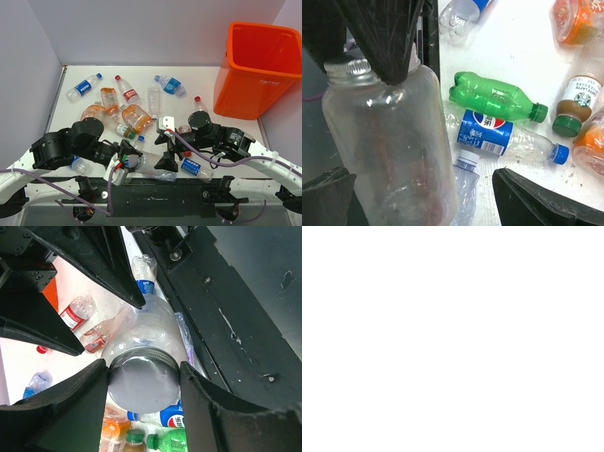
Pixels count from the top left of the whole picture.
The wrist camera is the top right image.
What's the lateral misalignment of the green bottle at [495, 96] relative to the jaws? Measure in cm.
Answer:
11.2 centimeters right
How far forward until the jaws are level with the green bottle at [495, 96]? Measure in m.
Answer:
roughly 0.235 meters
